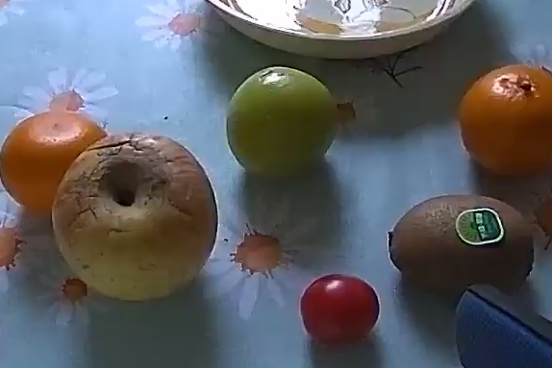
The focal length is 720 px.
**Question:** Which vertical edge of the frame is the closest one to the kiwi, left or right?
**Answer:** right

**Question:** If a robot used the kiwi's position as its estimate of where the blemished yellow apple is, which way would that estimate be off in the image, left or right?
**Answer:** right

**Question:** Would it be a mistake to describe the orange seen at (515, 113) as being to the right of the blemished yellow apple in this photo?
**Answer:** no

**Question:** If this photo were rotated 180 degrees, would the orange seen at (515, 113) end up left of centre?
**Answer:** yes

